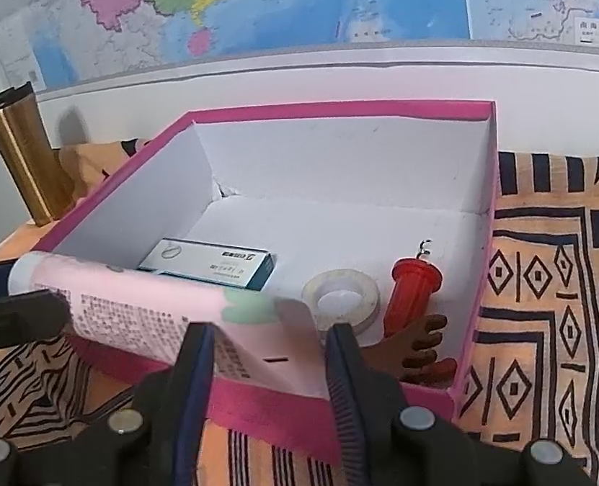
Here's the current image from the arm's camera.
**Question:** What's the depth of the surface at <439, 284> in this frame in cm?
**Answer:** 29.3 centimetres

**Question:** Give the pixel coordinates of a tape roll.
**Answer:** <342, 299>

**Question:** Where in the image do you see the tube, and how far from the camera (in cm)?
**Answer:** <140, 307>, 13.6 centimetres

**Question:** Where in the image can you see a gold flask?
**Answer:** <28, 163>

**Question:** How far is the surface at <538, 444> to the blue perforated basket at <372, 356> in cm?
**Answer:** This photo doesn't show any blue perforated basket.

